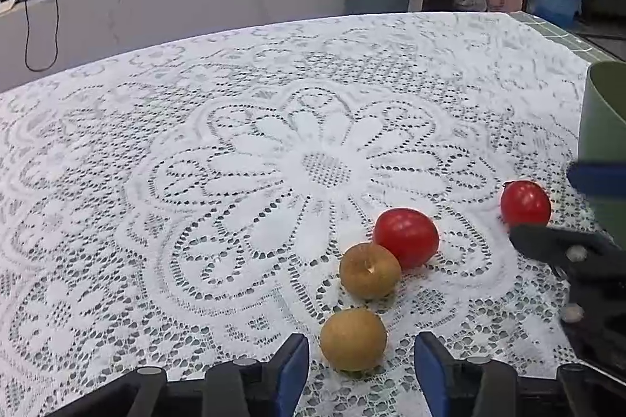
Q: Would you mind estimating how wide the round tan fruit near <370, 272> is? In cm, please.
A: Around 2.7 cm across.
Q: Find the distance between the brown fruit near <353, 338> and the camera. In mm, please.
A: I'd estimate 169 mm.
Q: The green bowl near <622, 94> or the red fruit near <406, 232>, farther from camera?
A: The green bowl is the more distant one.
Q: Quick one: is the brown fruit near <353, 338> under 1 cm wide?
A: no
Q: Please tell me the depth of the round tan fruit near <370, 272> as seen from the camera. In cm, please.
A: The round tan fruit near <370, 272> sits about 19.4 cm away.
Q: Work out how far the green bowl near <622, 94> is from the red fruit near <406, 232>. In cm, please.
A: It comes to 22.8 cm.
